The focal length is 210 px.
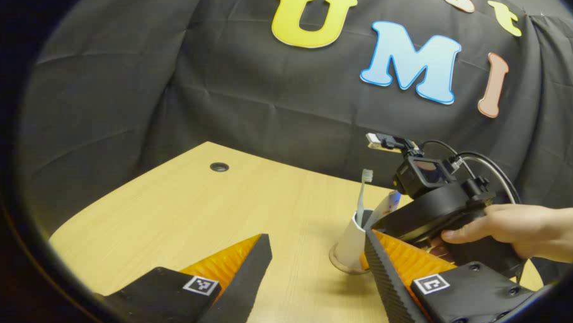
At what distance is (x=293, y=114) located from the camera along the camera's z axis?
81.0cm

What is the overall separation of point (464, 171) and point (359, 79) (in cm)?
67.0

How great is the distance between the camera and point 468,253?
13.8 cm

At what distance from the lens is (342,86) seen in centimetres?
73.1

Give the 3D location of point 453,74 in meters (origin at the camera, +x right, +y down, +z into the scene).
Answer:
(0.723, -0.429, 0.577)

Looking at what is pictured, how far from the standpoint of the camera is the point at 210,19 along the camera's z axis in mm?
726

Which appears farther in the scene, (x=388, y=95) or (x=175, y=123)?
(x=175, y=123)

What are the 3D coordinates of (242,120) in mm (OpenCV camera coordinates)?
(-198, -202, 862)

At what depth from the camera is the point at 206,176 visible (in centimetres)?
56.2

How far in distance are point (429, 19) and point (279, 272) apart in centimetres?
116.0

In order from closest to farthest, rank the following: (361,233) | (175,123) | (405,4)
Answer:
1. (361,233)
2. (405,4)
3. (175,123)

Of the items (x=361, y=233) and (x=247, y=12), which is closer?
(x=361, y=233)

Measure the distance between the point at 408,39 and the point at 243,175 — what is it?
2.933 feet

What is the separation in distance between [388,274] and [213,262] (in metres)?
0.10

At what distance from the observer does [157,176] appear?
48.4 cm

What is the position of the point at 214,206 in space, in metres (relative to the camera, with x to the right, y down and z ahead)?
(-0.173, 0.122, 0.449)

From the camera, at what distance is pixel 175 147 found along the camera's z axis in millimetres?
990

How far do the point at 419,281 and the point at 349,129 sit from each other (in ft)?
2.55

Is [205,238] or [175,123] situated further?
[175,123]

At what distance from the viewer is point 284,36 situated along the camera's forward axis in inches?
27.87

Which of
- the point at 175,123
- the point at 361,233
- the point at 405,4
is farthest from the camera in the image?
the point at 175,123

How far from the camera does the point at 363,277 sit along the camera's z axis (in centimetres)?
31.6

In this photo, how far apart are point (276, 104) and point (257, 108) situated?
0.09 meters
